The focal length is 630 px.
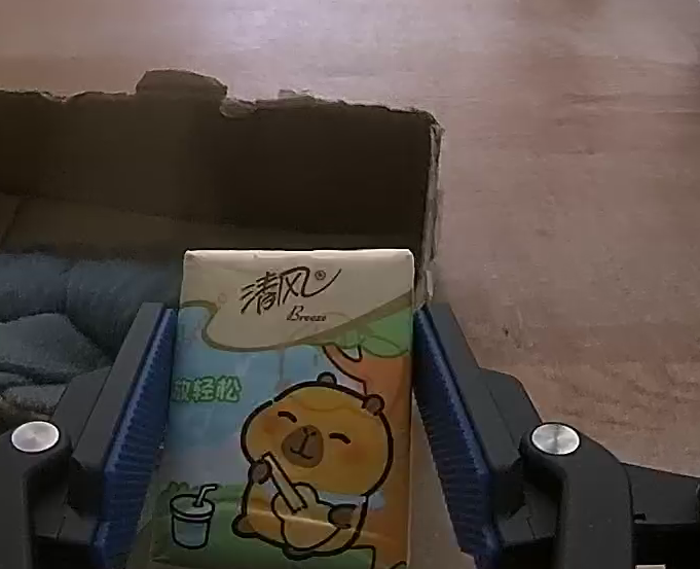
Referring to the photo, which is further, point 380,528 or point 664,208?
point 664,208

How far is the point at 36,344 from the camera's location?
19.3cm

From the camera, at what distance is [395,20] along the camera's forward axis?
13.96 inches

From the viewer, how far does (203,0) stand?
15.21 inches

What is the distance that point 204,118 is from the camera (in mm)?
220

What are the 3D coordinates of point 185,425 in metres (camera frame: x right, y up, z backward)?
(-0.029, -0.026, -0.112)

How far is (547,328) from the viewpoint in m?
0.238

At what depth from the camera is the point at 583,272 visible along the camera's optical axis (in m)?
0.249

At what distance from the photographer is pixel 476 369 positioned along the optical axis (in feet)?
0.331

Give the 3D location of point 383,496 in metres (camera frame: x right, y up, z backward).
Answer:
(0.006, -0.037, -0.106)

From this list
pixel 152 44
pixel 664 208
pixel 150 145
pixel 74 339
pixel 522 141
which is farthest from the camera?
pixel 152 44

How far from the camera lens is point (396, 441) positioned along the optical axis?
0.109 m

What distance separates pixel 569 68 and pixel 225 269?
26.6cm

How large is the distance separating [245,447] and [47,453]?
4.0cm

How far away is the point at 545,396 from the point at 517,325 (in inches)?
1.23

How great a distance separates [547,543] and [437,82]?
0.283 metres

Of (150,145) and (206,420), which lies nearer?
(206,420)
